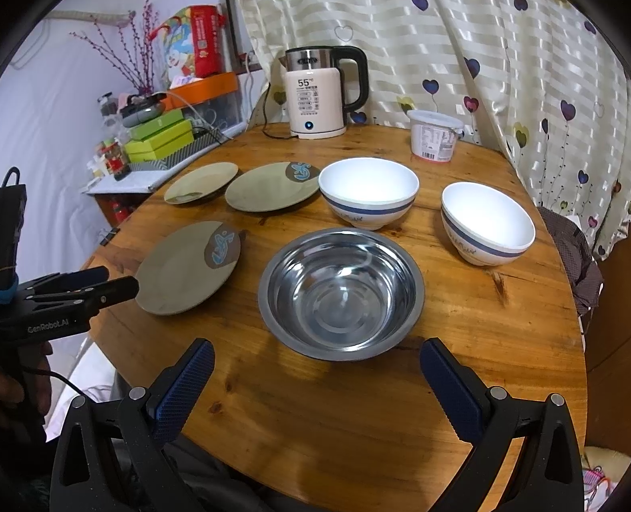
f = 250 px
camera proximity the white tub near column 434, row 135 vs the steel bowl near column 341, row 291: steel bowl
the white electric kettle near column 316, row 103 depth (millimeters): 489
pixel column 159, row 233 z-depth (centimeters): 33.9
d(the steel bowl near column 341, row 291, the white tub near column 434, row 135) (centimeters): 36.2
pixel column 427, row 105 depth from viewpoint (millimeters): 556
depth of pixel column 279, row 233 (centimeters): 30.0
